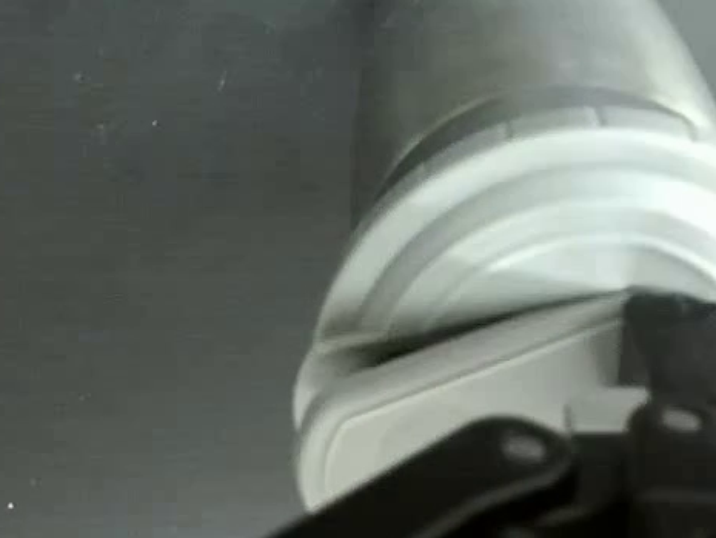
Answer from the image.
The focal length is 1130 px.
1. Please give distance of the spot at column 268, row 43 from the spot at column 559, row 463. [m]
approximately 0.303m
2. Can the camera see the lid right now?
yes
